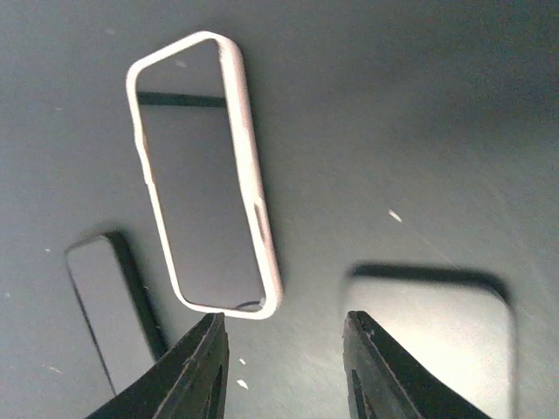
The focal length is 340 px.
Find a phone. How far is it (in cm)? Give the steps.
Location: (187, 93)
Edges: (178, 41), (225, 314)
Apparent span = √((225 - 178)² + (314 - 41)²) = 277 px
Physical span ≈ 15.7 cm
Distance from the camera = focal length · physical span / apparent span = 340 · 15.7 / 277 = 19.3 cm
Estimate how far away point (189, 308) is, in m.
0.234
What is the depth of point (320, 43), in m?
0.151
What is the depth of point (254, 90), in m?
0.173
